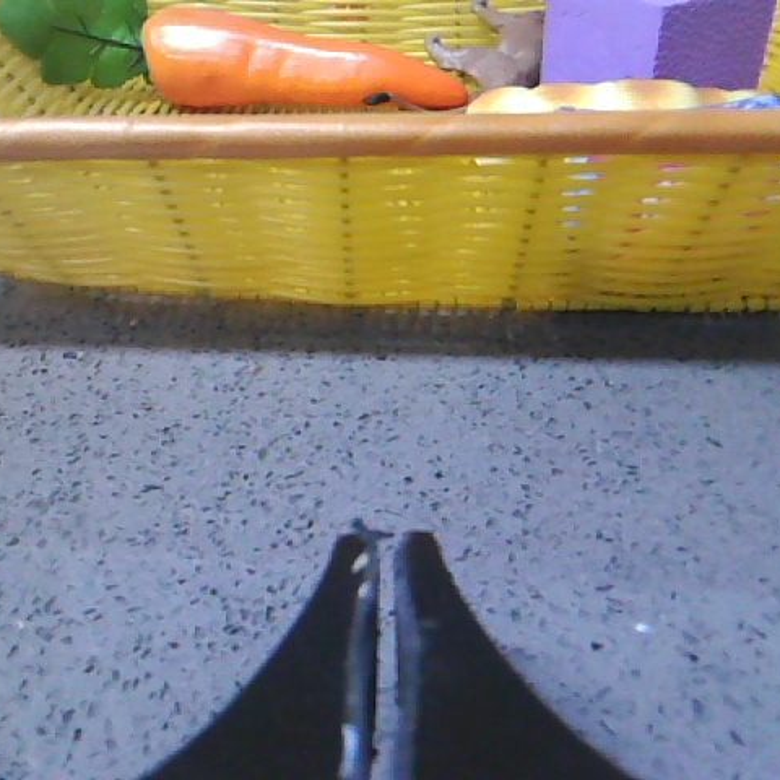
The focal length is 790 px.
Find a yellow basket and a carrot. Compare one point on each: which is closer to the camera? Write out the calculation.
Yellow basket: at (374, 210), depth ≈ 19.6 cm
Carrot: at (293, 62), depth ≈ 34.2 cm
Compare the depths: 19.6 < 34.2
Answer: yellow basket
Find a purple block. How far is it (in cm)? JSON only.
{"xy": [657, 34], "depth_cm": 28.0}
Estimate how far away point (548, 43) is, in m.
0.330
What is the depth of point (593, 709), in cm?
14.5
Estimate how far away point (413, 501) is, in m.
0.183
